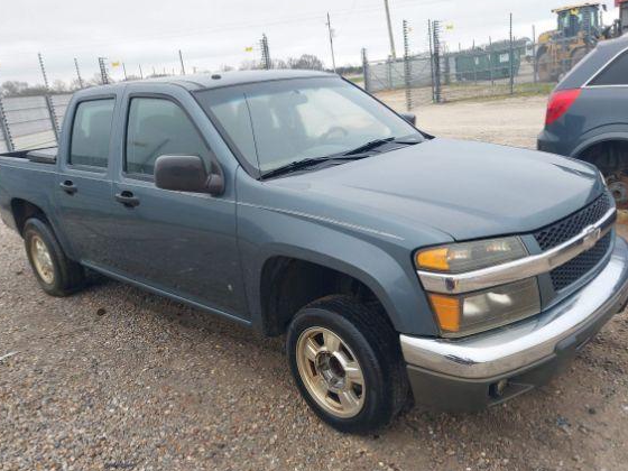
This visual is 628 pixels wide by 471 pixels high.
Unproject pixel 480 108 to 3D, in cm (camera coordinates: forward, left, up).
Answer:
(1851, -547, 418)

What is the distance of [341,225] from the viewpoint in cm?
254

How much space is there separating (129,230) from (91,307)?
57.7 inches

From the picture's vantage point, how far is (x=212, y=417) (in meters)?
3.14

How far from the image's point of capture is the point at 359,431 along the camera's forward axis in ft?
9.10

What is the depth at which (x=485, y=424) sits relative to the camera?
288 centimetres

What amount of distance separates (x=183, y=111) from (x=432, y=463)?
7.78 ft

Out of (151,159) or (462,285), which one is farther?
(151,159)

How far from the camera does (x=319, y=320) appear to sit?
2.75 meters

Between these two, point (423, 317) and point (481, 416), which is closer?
point (423, 317)

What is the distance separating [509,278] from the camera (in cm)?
230

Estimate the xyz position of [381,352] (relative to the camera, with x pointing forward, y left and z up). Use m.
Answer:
(2.55, -0.31, -0.54)

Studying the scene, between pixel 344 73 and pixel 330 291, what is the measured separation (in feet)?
142

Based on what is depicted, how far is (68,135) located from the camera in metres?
4.46

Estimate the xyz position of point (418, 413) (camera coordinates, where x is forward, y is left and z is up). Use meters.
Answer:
(3.01, -0.56, -0.96)

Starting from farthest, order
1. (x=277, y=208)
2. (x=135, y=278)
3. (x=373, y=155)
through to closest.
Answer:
(x=135, y=278) → (x=373, y=155) → (x=277, y=208)

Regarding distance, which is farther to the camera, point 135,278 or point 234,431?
point 135,278

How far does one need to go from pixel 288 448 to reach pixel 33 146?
45.4 feet

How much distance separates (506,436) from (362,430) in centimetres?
71

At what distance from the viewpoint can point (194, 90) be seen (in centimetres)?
338

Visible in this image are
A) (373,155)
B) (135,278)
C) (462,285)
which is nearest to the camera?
(462,285)

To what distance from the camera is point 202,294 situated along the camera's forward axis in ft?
11.3

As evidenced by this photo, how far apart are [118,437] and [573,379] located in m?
2.55
